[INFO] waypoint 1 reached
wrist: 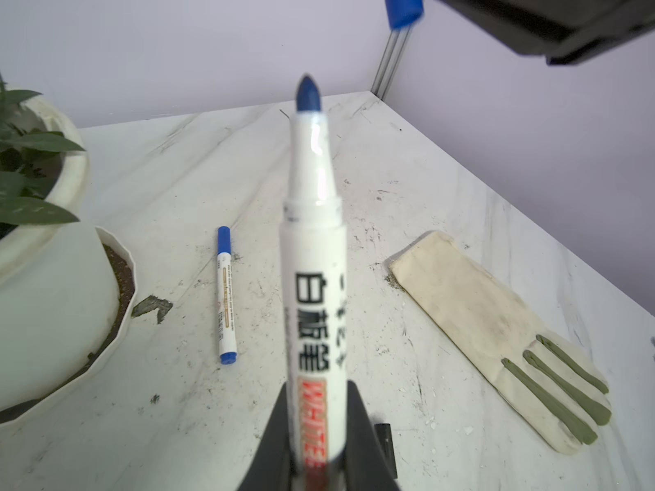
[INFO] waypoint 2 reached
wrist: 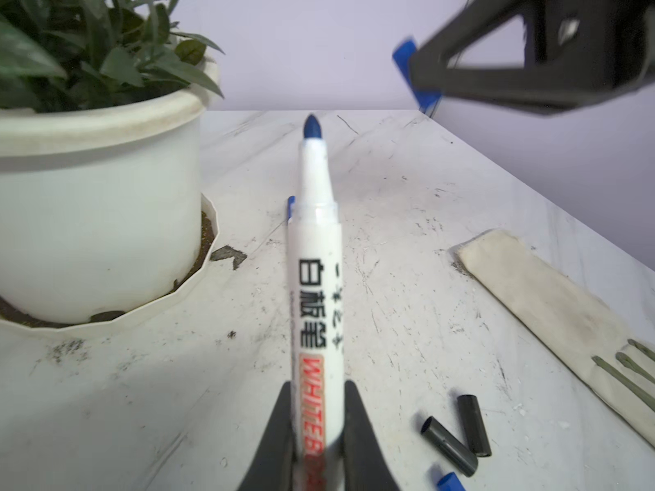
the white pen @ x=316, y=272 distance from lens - 2 inches
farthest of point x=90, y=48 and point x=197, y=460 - point x=197, y=460
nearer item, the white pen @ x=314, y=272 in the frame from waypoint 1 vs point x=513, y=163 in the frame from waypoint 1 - the white pen @ x=314, y=272 in the frame from waypoint 1
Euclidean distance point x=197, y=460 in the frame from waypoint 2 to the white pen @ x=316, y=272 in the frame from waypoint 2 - 6 inches
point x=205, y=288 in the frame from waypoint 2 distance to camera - 9 inches
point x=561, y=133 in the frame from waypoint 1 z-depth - 19 inches
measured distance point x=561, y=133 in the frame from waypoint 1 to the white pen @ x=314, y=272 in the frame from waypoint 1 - 25 inches
